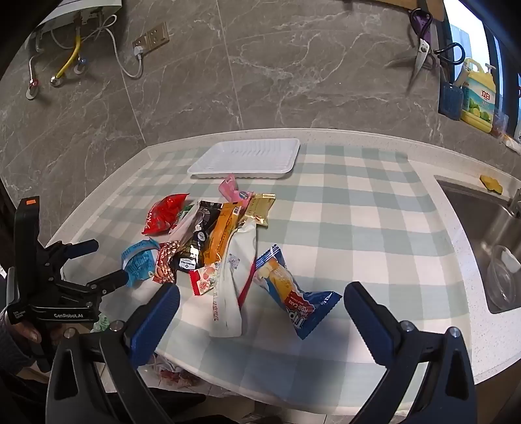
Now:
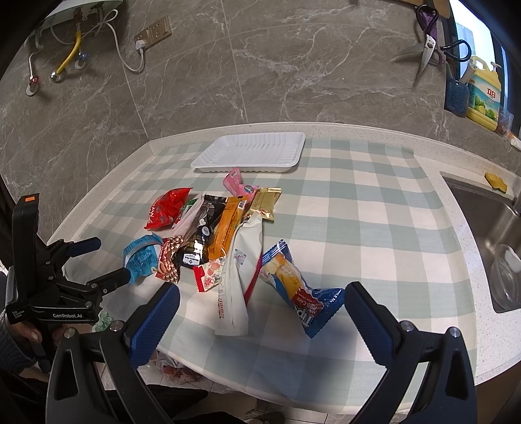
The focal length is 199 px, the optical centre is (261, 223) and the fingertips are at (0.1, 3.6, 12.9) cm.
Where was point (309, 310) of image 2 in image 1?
[300, 313]
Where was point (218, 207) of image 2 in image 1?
[213, 213]
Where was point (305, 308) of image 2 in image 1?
[297, 311]
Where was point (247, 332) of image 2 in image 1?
[240, 334]
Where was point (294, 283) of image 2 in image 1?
[286, 286]
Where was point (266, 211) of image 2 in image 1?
[260, 217]
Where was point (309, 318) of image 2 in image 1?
[301, 320]
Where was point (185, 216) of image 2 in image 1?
[181, 222]
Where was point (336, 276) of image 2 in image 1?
[328, 279]
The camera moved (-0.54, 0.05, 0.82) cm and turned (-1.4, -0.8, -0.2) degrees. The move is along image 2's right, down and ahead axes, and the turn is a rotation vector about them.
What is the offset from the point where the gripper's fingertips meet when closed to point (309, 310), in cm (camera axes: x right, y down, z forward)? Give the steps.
Match in image 1: (300, 313)
Lens distortion: small
Without the rotation = (300, 313) rotated by (1.4, 0.8, 0.2) degrees = (302, 308)
Shift in x = 302 - 309 = -7 px, too small to triangulate
Depth by eye ≈ 18.1 cm
Right of the camera ≈ 4.8 cm
Down from the camera ≈ 8.6 cm
From the fingertips = (right, down, depth) - fingertips = (4.8, 8.6, 18.1) - (0.1, 3.6, 12.9) = (4.7, 5.0, 5.2) cm
If I closed now, would that point be between the fingertips? no
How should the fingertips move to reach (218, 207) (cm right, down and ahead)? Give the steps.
Match in image 1: (213, 213)
Lens distortion: small
Without the rotation = (213, 213) rotated by (1.4, 0.8, 0.2) degrees = (216, 208)
Shift in x = 216 - 218 = -2 px, too small to triangulate
Depth by eye ≈ 33.6 cm
Right of the camera ≈ -7.5 cm
Down from the camera ≈ -2.8 cm
From the fingertips = (right, down, depth) - fingertips = (-7.5, -2.8, 33.6) - (0.1, 3.6, 12.9) = (-7.6, -6.4, 20.7) cm
If I closed now, would that point be between the fingertips? no
